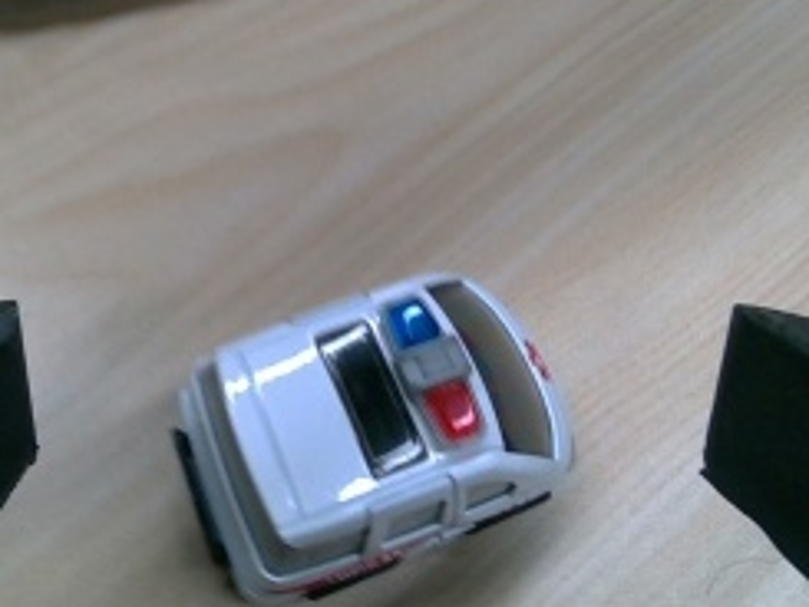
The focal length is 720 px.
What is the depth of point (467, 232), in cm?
15.6
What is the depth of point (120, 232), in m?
0.151
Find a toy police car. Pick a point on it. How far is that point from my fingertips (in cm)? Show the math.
Where the fingertips would meet: pixel (364, 341), depth ≈ 11.4 cm
Toy police car: pixel (374, 437), depth ≈ 9.4 cm
Ahead = object depth − fingertip depth = 9.4 − 11.4 = -2.0 cm
Right of the fingertips ≈ 0.0 cm
Down from the fingertips ≈ 1.1 cm
Distance = √(ahead² + right² + down²) = √((-2.0)² + 0.0² + 1.1²) = 2.3 cm
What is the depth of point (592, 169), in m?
0.164
